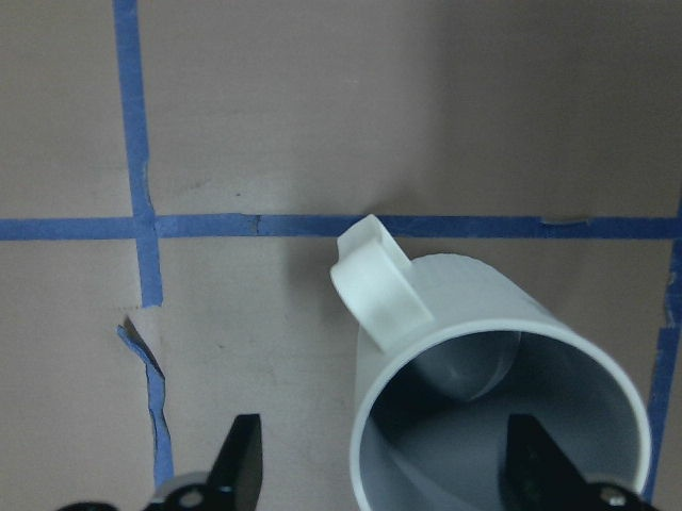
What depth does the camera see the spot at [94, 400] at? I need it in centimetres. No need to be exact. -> 24 centimetres.
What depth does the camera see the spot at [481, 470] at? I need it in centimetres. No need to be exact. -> 19 centimetres.
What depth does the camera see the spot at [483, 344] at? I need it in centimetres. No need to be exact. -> 22 centimetres.
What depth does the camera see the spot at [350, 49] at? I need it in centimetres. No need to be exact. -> 20 centimetres.
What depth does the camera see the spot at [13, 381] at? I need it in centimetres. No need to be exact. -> 24 centimetres.
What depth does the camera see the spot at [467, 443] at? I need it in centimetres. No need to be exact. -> 21 centimetres.
